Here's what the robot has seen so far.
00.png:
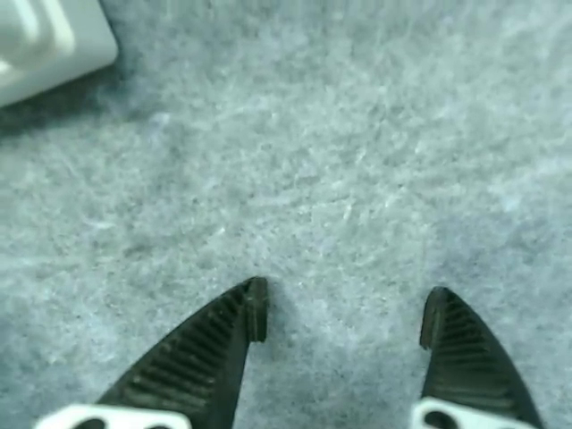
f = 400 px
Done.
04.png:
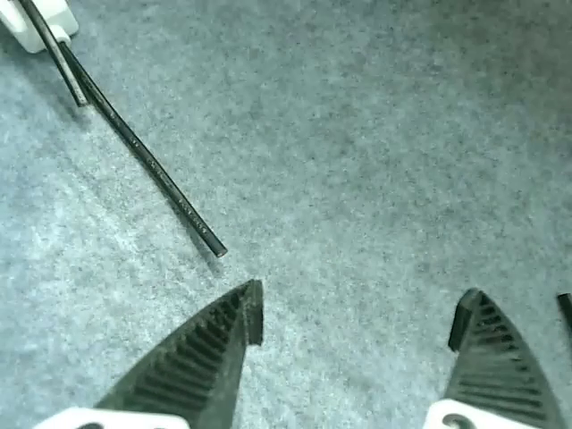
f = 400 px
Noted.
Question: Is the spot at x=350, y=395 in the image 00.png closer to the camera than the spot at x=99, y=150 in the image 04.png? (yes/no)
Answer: Yes.

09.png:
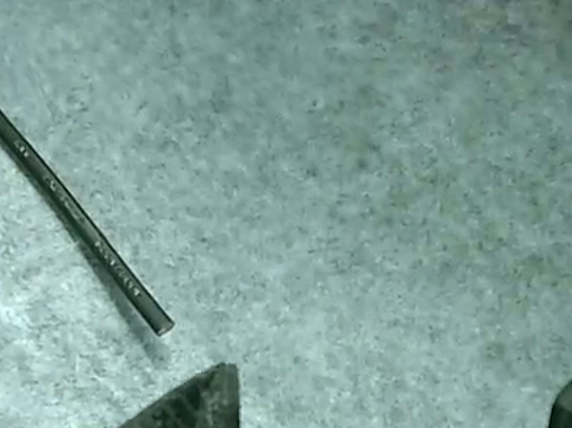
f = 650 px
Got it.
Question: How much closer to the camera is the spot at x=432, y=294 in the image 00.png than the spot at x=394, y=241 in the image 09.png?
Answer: 75 mm.

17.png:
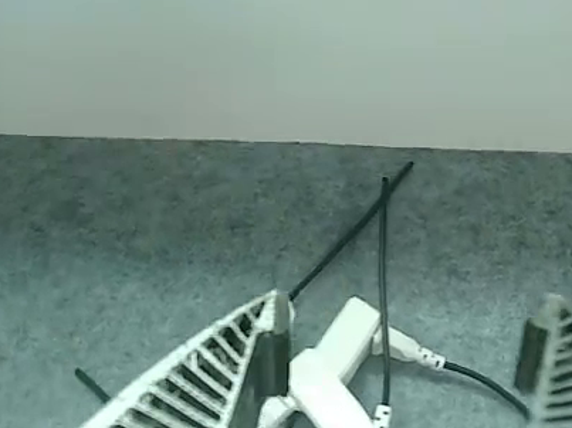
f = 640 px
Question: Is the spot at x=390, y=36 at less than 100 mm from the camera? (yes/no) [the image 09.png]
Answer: No.

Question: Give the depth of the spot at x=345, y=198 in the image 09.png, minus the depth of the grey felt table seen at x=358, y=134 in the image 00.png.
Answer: 85 mm.

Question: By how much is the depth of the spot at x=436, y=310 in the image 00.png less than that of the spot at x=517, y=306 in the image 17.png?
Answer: 258 mm.

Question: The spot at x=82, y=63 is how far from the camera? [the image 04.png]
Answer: 199 mm.

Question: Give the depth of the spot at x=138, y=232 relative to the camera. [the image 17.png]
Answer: 411 mm.

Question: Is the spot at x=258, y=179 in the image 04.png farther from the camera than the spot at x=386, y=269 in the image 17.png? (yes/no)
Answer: No.

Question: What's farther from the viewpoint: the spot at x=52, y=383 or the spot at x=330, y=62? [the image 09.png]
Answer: The spot at x=330, y=62.

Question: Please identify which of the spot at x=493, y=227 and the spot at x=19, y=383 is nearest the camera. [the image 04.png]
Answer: The spot at x=19, y=383.

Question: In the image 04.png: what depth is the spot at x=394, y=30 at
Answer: 215 mm.

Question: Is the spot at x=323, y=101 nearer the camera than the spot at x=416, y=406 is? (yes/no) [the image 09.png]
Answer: No.

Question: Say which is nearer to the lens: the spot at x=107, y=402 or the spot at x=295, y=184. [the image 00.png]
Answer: The spot at x=107, y=402.

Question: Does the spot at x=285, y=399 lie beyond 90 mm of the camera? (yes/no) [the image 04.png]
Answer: Yes.

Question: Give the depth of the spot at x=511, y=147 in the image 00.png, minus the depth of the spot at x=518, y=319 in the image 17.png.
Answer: -255 mm.

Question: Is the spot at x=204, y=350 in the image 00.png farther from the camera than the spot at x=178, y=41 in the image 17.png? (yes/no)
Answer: No.

